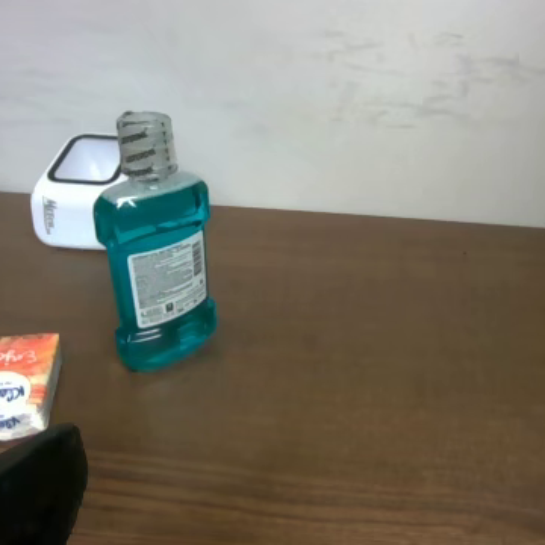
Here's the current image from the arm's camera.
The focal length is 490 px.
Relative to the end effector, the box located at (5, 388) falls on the left.
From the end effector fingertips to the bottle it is twenty-five centimetres.
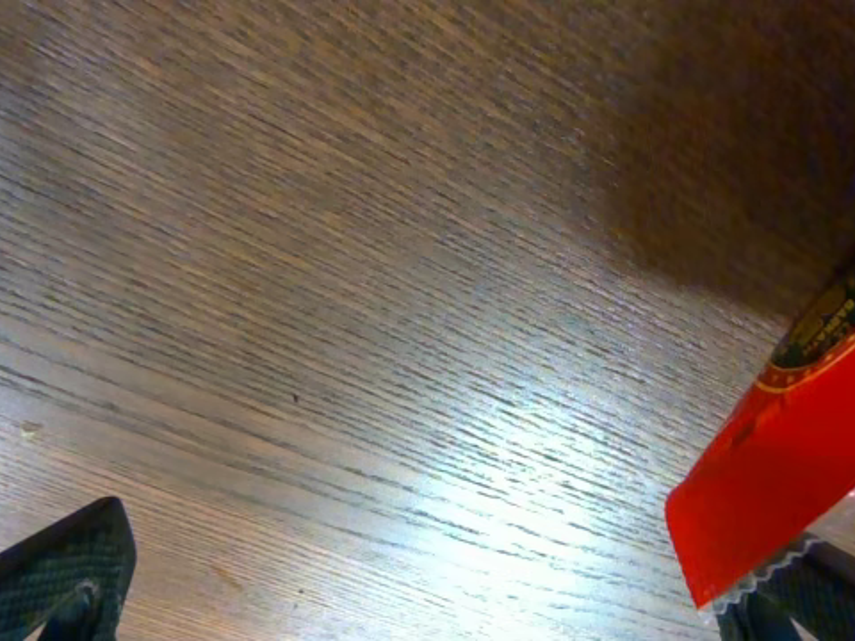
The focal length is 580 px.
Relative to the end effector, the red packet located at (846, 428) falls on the right.
